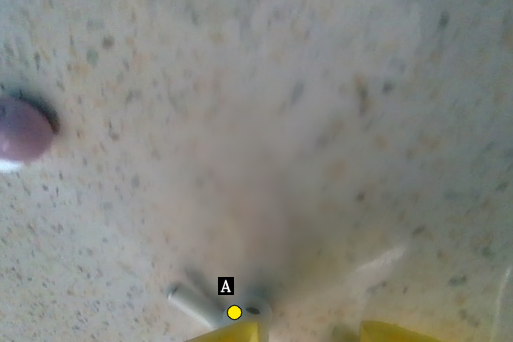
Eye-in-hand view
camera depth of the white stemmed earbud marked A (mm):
97
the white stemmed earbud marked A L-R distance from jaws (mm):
left by 19
